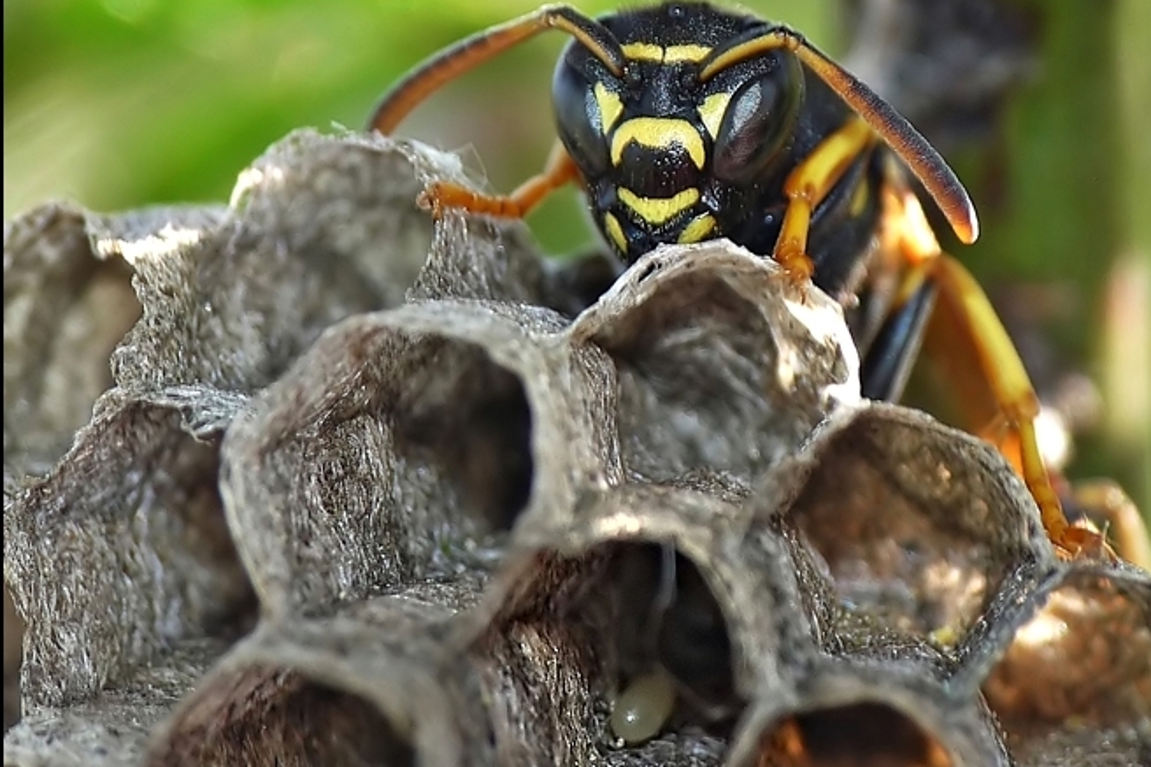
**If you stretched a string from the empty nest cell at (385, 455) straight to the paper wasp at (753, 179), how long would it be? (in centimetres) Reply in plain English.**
The segment joining the empty nest cell at (385, 455) and the paper wasp at (753, 179) has a length of 0.7 cm.

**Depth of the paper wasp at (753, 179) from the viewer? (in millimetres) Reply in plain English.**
The paper wasp at (753, 179) sits 35 mm from the camera.

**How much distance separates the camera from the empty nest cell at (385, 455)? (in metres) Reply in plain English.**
The empty nest cell at (385, 455) sits 0.033 m from the camera.

